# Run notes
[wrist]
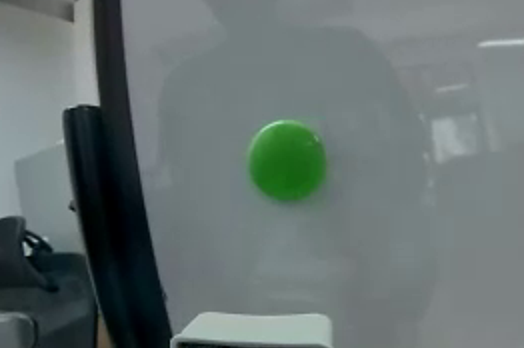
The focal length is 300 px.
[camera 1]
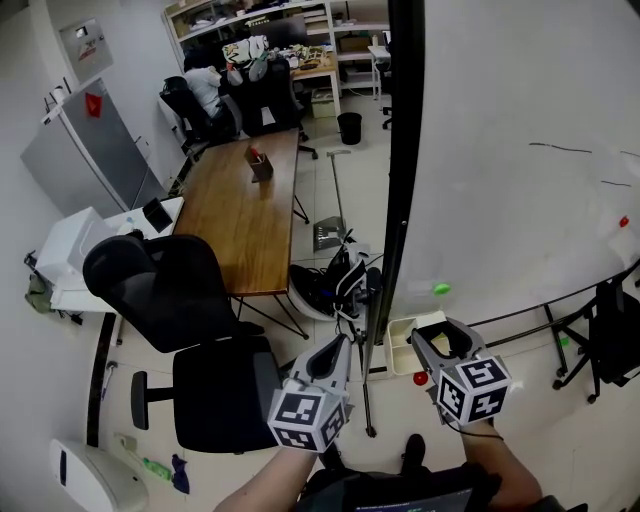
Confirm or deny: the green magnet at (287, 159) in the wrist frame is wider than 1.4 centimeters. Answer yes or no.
Yes
